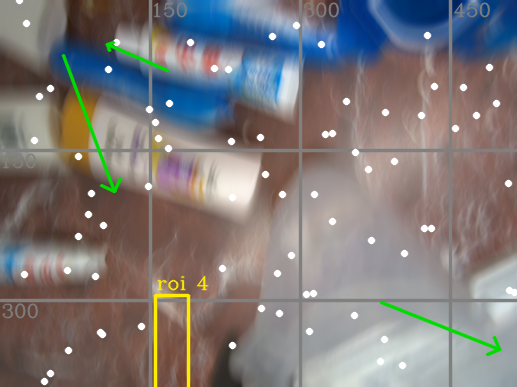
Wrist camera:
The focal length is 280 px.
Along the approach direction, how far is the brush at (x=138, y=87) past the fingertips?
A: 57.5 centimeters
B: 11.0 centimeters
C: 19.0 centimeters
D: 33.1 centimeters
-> B: 11.0 centimeters
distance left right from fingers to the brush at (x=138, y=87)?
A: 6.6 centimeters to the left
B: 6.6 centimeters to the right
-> A: 6.6 centimeters to the left
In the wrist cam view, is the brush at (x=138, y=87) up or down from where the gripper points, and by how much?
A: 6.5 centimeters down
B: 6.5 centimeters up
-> B: 6.5 centimeters up
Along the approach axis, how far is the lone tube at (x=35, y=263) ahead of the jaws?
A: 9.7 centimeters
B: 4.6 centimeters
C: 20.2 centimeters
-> A: 9.7 centimeters
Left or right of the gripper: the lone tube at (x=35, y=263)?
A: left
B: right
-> A: left
